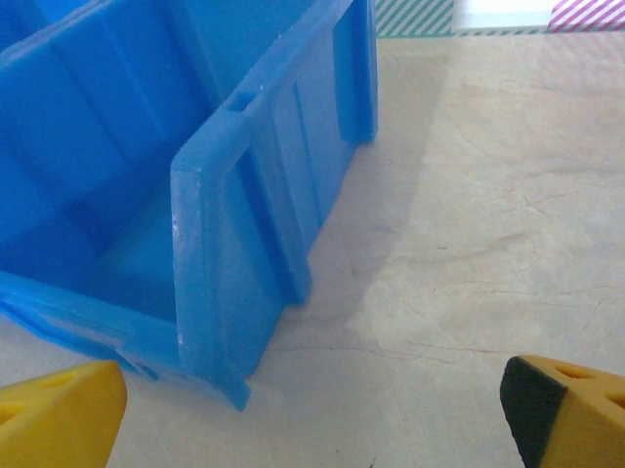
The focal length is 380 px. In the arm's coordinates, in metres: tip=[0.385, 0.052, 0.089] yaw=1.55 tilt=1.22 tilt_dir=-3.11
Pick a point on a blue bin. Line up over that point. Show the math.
Blue bin: at (138, 156)
Going straight down, the gripper lands at: (341, 460)
Offset right in the picture: about -0.121 m
Offset up in the picture: about 0.172 m
Picture right, in the arm's axes = (cos(yaw), sin(yaw)) = (cos(1.55), sin(1.55)) = (0.021, 1.000)
Picture up, in the arm's axes = (-sin(yaw), cos(yaw)) = (-1.000, 0.021)
Move = offset right * picture right + offset up * picture up = -0.121 * (0.021, 1.000) + 0.172 * (-1.000, 0.021) = (-0.175, -0.117) m
New position = tip + move = (0.385, 0.052) + (-0.175, -0.117) = (0.210, -0.065) m
Length of the move = sqrt((-0.175)^2 + (-0.117)^2) = 0.211 m
Lined up to begin with (within 0.02 m)? 0.211 >= 0.02, so no
